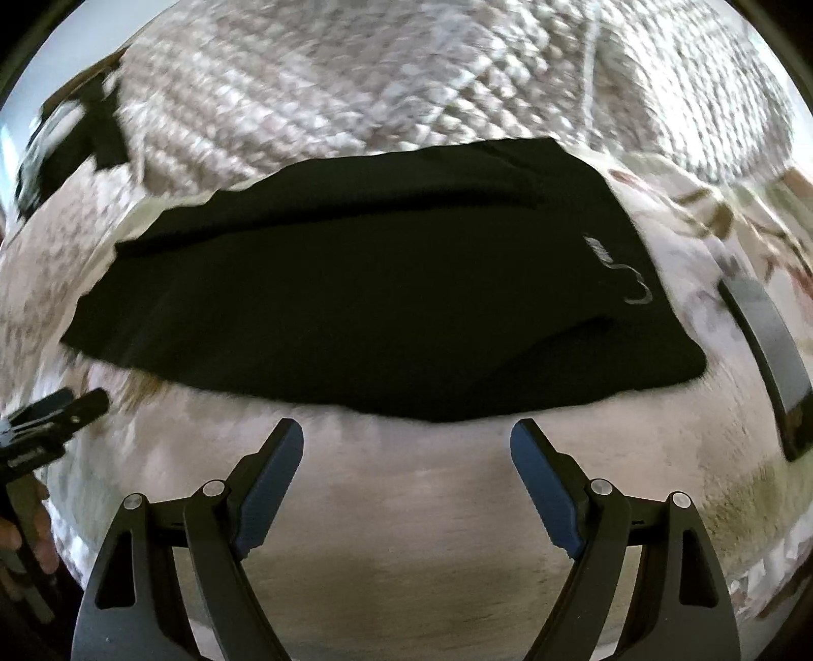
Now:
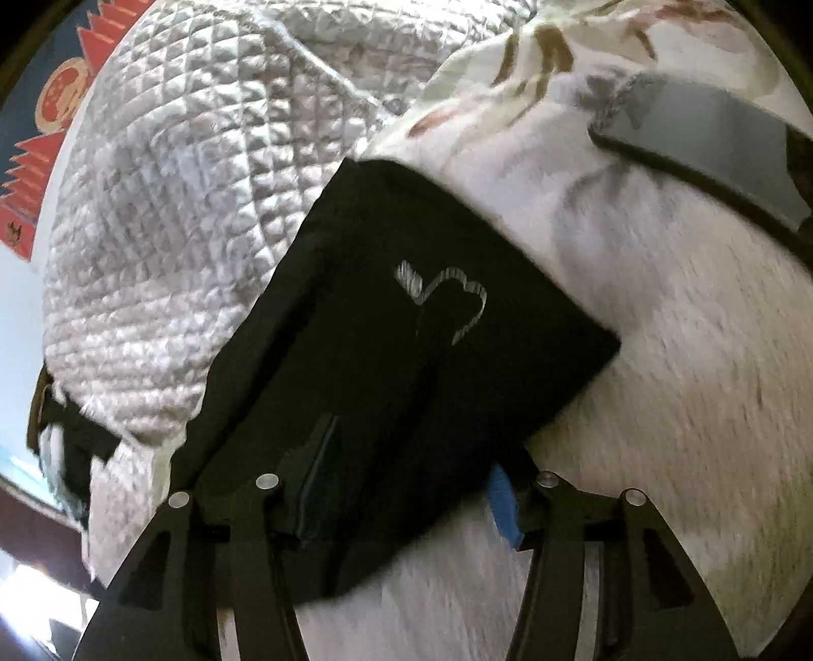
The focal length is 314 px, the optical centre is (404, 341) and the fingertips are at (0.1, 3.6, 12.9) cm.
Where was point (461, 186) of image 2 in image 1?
[644, 235]
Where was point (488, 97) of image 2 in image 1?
[668, 205]
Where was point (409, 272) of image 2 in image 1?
[599, 247]
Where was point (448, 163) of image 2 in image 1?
[638, 216]
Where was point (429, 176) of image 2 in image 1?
[624, 209]
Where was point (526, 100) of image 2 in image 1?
[691, 229]
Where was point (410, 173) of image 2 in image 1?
[612, 195]
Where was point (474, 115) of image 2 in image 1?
[657, 206]
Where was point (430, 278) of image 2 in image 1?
[617, 261]
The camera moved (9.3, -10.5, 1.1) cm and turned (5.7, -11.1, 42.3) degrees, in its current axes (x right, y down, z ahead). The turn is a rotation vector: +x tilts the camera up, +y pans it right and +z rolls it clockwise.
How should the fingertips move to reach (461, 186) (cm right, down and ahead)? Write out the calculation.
Same point in image 1: (644, 235)
Lens distortion: too large to triangulate
Depth ≈ 16.5 cm
Right of the camera ≈ 3.3 cm
Down from the camera ≈ -9.0 cm
From the fingertips = (right, down, depth) - fingertips = (3.3, -9.0, 16.5) - (0.1, 3.6, 12.9) = (3.2, -12.6, 3.6) cm
Would the fingertips close on that exact spot? no
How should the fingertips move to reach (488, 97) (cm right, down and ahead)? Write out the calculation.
Same point in image 1: (668, 205)
Lens distortion: too large to triangulate
Depth ≈ 19.6 cm
Right of the camera ≈ 7.0 cm
Down from the camera ≈ -20.2 cm
From the fingertips = (right, down, depth) - fingertips = (7.0, -20.2, 19.6) - (0.1, 3.6, 12.9) = (6.9, -23.8, 6.7) cm
Would the fingertips close on that exact spot? no
